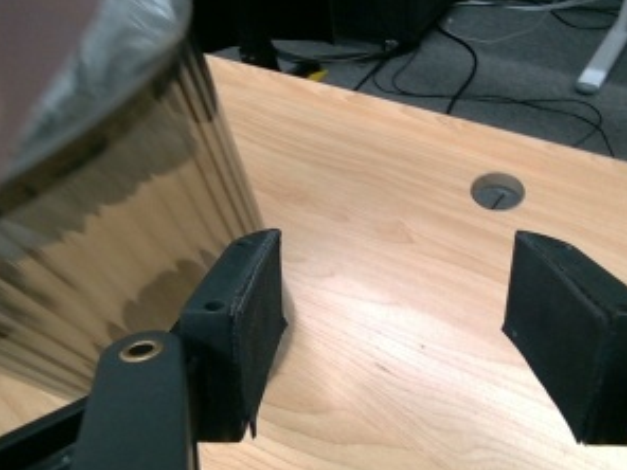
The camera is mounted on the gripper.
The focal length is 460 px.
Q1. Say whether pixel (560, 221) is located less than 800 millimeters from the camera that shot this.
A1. yep

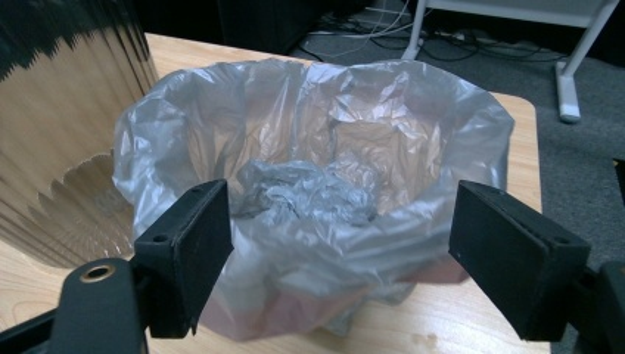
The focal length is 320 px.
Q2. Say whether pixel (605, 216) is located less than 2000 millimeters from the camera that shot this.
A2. yep

